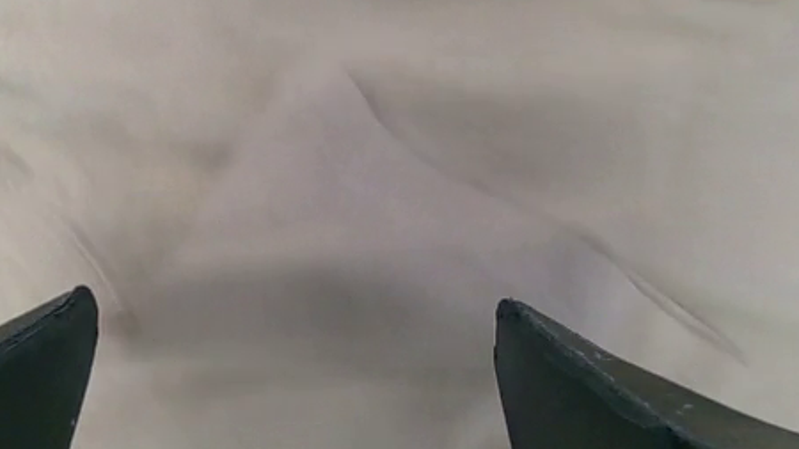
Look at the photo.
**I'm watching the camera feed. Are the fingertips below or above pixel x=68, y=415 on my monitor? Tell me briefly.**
The fingertips appear above pixel x=68, y=415 in the picture.

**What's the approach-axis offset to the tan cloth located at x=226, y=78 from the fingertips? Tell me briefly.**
Estimated 75 millimetres.

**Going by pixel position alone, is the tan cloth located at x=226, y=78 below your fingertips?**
Nope.

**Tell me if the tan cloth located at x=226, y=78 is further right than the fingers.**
nope

